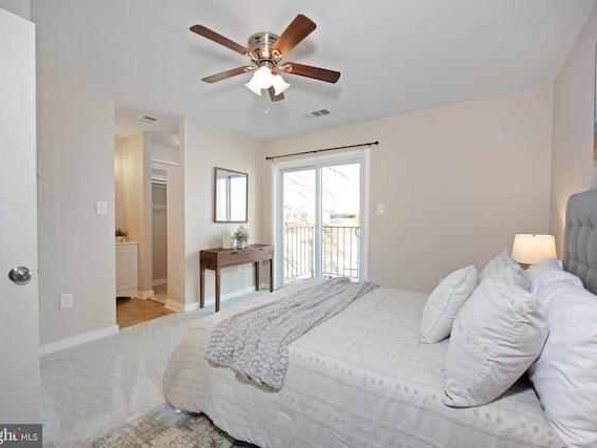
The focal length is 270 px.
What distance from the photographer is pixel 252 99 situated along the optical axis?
2.99 m

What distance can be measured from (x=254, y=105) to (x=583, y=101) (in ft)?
9.23

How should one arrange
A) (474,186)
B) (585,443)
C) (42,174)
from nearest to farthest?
(585,443), (42,174), (474,186)

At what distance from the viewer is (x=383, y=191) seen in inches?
138

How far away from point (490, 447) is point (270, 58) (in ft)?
7.61

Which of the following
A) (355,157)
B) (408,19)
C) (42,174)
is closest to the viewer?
(408,19)

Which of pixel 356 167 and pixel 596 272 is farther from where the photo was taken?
pixel 356 167

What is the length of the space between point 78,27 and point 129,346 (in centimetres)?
254

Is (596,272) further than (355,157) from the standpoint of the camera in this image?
No

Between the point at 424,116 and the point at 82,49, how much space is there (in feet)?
10.9

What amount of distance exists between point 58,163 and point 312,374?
9.29ft

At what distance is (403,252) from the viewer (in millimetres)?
3363

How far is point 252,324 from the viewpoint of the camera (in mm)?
1518

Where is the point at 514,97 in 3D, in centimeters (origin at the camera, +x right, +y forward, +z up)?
(216, 268, 126)

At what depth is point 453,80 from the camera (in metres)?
2.50

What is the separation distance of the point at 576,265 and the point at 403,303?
3.22ft

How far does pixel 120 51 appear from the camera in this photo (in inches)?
85.2

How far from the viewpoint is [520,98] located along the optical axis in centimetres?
265

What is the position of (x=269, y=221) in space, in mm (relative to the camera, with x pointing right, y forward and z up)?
(-482, 4585, 34)

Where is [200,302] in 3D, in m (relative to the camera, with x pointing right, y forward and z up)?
(-1.25, 3.58, -1.02)

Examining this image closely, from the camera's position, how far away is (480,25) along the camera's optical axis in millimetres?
1777

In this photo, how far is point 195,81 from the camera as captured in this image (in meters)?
2.60

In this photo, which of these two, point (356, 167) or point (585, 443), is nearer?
point (585, 443)
